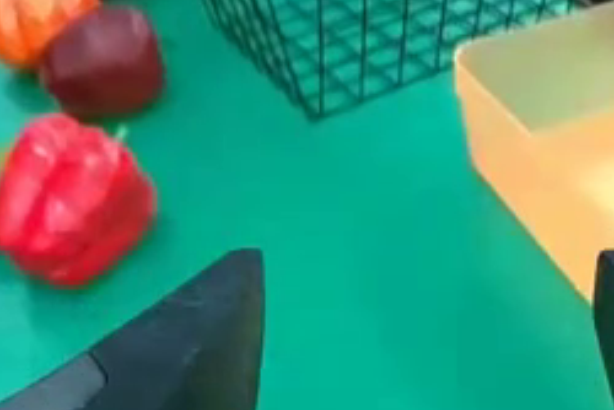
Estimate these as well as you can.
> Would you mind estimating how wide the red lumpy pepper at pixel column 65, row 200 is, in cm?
7.5cm
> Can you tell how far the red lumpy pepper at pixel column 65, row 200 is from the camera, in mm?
375mm
